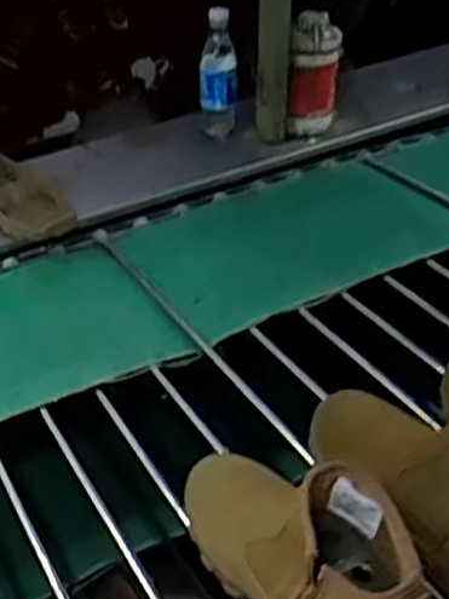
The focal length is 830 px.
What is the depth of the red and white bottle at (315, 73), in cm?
136.5
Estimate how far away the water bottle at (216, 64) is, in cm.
138.1
